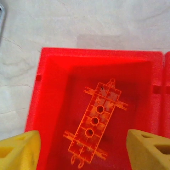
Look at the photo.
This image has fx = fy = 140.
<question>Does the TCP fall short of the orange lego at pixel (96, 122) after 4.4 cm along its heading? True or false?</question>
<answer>true</answer>
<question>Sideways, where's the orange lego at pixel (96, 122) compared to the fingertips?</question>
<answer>0.7 in right to line up with the orange lego at pixel (96, 122).</answer>
